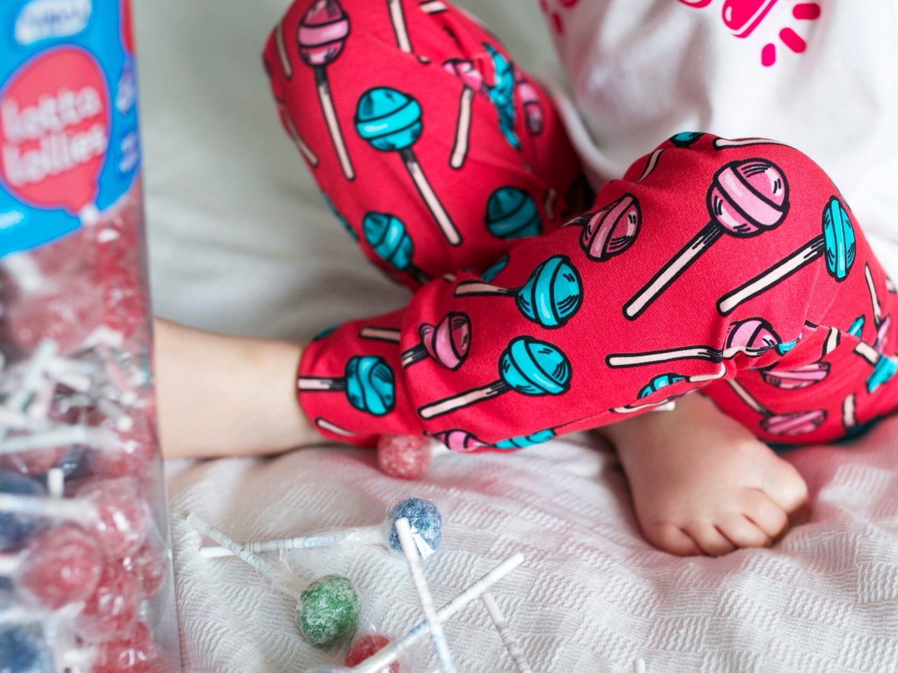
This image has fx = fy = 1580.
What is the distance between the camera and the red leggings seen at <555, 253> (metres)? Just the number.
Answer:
0.586
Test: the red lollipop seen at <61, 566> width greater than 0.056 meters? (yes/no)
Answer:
no
